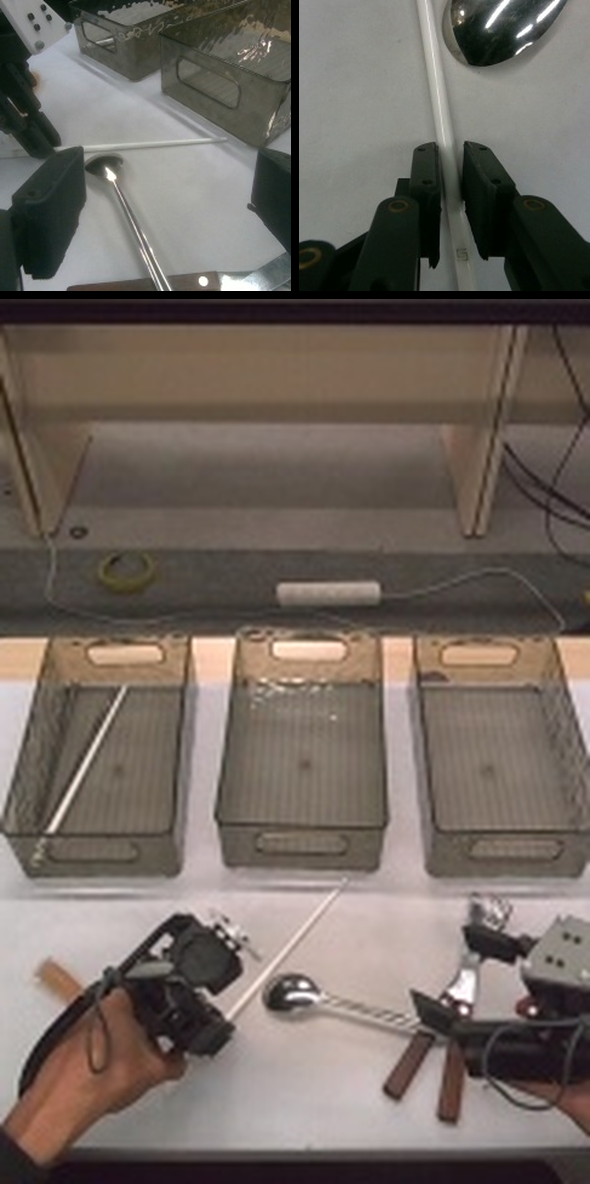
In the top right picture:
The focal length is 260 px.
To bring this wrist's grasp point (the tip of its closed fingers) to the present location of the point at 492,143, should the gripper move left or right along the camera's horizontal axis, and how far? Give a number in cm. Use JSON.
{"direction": "right", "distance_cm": 1.7}

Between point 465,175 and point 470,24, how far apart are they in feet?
0.196

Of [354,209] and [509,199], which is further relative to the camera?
[354,209]

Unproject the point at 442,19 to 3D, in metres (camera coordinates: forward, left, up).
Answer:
(0.110, 0.001, 0.053)

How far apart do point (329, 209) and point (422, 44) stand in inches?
3.11

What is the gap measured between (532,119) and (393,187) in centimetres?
6.5

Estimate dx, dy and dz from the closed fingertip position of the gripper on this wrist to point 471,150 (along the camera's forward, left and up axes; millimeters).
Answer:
(-24, -7, 6)

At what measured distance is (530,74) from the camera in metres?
0.113

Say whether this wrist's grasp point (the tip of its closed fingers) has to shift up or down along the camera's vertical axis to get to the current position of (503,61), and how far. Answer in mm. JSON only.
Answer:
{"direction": "up", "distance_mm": 42}

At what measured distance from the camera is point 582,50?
11.5 centimetres

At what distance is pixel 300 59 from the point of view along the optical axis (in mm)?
106

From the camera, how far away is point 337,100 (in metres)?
0.107

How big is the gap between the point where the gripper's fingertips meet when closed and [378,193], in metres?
0.033

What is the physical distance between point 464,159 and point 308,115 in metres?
0.067

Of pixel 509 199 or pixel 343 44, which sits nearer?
pixel 509 199

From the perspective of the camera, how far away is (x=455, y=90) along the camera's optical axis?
4.37 inches

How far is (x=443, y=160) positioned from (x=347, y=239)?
0.176 ft

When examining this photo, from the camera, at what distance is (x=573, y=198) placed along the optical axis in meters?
0.116

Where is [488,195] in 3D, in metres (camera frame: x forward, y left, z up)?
(0.071, -0.012, -0.013)

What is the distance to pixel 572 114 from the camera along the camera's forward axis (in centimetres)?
11.5

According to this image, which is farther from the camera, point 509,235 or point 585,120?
point 585,120

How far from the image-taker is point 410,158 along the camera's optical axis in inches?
4.33

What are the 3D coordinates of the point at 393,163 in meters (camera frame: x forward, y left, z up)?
(0.109, 0.022, -0.007)

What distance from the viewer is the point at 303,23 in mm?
105

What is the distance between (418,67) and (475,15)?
0.099 feet
